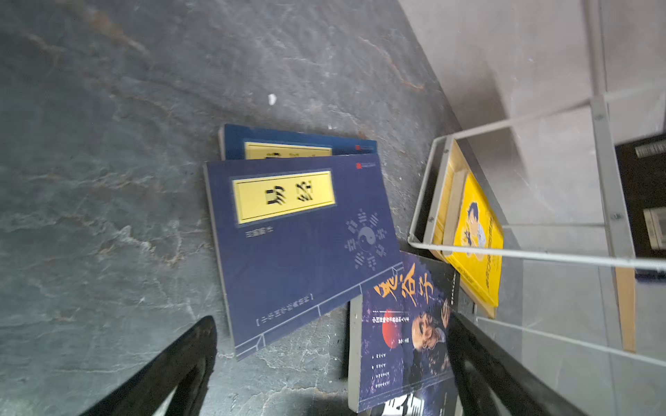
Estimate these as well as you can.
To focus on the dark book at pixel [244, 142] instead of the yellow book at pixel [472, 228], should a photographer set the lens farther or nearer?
nearer
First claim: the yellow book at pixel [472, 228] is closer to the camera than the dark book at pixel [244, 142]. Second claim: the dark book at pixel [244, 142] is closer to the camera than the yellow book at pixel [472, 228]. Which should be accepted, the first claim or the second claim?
the second claim
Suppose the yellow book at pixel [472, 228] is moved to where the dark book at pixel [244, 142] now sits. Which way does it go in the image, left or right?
left
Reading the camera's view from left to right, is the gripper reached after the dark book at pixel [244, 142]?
yes
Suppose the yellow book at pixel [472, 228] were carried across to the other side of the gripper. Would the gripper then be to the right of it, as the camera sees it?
yes
